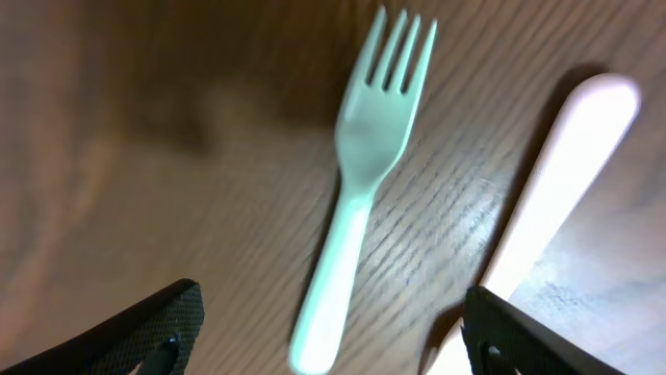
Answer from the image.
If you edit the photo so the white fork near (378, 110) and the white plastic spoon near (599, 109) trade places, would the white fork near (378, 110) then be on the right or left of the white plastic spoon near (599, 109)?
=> Right.
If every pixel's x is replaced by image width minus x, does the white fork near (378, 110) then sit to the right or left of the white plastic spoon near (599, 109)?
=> Right.
